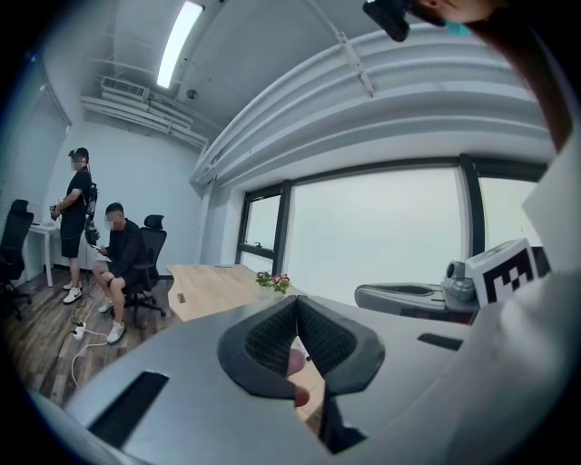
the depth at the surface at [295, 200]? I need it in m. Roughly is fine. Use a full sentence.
Relative to the camera, the surface at [295, 200] sits at a depth of 1.5m.

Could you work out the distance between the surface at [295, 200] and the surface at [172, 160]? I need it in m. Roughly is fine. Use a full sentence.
distance from the surface at [295, 200] to the surface at [172, 160] is roughly 2.5m

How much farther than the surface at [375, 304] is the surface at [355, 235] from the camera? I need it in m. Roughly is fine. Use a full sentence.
Subtracting the depth of the surface at [375, 304] from that of the surface at [355, 235] gives 1.0m.

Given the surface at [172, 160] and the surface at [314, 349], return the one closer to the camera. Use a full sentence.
Of the surface at [314, 349] and the surface at [172, 160], the one nearer the lens is the surface at [314, 349].

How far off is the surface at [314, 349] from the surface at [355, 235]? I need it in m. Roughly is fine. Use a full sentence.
The estimated distance from the surface at [314, 349] to the surface at [355, 235] is 1.1m.

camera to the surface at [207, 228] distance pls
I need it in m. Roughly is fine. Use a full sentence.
Seen from the camera, the surface at [207, 228] lies at a depth of 2.2m.

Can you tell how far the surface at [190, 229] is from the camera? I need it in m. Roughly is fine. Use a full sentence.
From where the picture was taken, the surface at [190, 229] is about 2.3m away.

